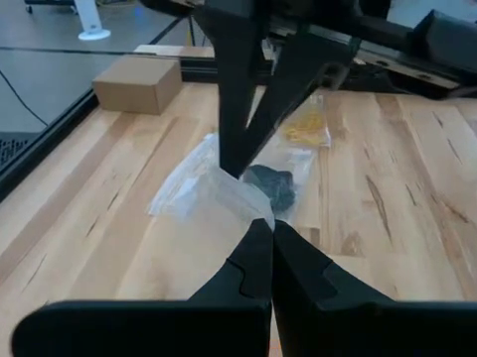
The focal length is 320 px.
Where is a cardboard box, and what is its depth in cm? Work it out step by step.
Pixel: (137, 81)
Opposite edges: (94, 79), (181, 88)
Size in the image = √((181 - 94)² + (88 - 79)²) = 87 px
Physical size ≈ 13.8 cm
Depth = focal length · physical size / size in the image = 320 · 13.8 / 87 = 50.8 cm
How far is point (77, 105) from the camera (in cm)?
50.0
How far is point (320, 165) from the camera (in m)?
0.410
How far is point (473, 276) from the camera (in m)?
0.288
